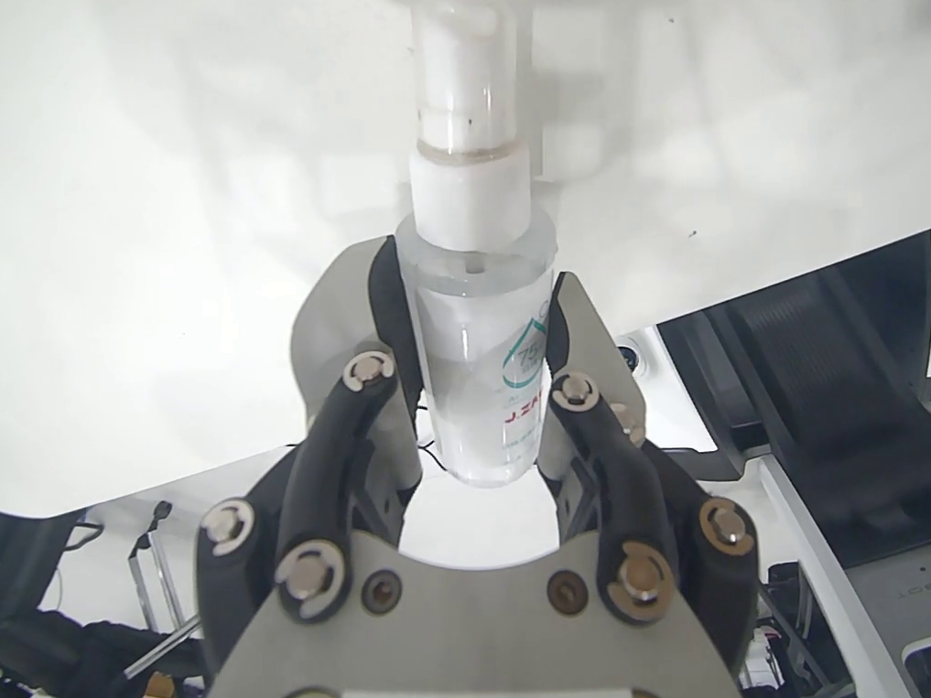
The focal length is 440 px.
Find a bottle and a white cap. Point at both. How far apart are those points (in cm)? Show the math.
Bottle: at (478, 251), depth ≈ 9.9 cm
White cap: at (470, 164), depth ≈ 8.7 cm
Difference across the image ≈ 1.6 cm
Depth difference = 9.9 - 8.7 = 1.2 cm
Straight-line distance = √(difference across the image² + depth difference²) = √(1.6² + 1.2²) = 2.0 cm
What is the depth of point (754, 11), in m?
0.10
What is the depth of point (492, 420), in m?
0.13
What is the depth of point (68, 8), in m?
0.09
